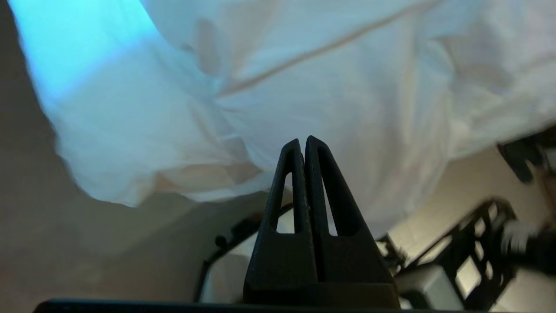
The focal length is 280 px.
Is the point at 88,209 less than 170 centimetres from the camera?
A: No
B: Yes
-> B
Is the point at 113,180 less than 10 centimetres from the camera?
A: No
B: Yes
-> A
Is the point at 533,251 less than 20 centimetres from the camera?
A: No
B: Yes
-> A
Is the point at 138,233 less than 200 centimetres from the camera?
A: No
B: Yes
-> B
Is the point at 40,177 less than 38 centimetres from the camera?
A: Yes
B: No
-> B
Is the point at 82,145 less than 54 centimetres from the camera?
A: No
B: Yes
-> B
